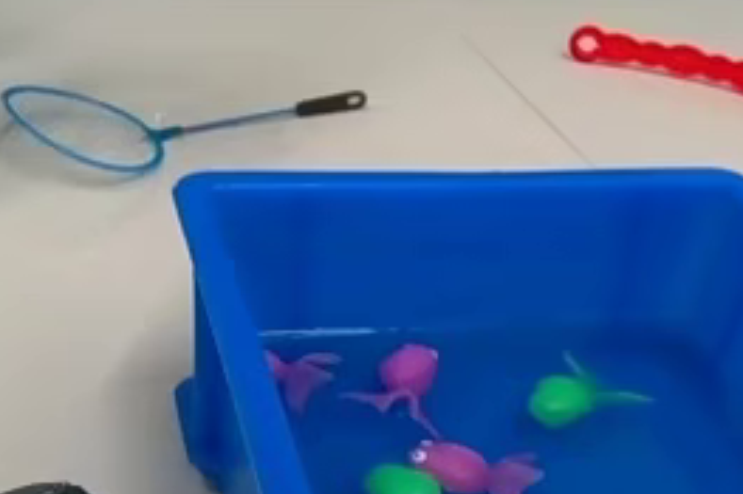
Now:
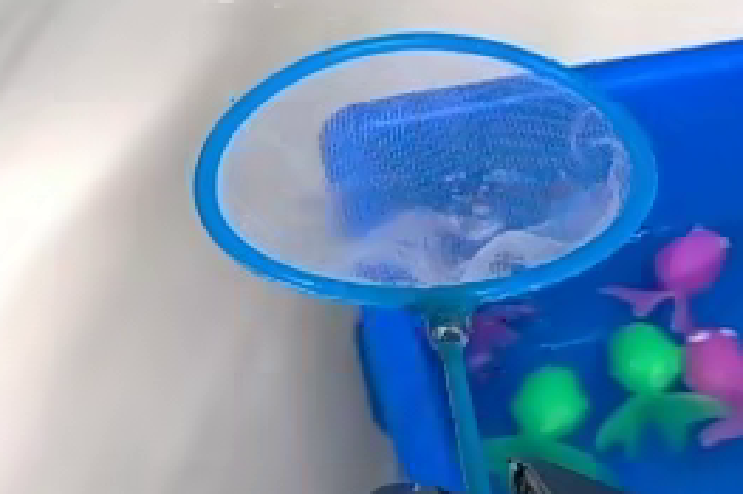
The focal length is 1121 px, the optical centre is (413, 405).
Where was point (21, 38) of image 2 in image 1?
out of view
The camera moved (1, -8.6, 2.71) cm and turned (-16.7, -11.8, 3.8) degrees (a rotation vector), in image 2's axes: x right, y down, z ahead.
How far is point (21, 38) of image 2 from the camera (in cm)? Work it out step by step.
In image 1: out of view, so can't triangulate
Depth by eye: about 44.8 cm
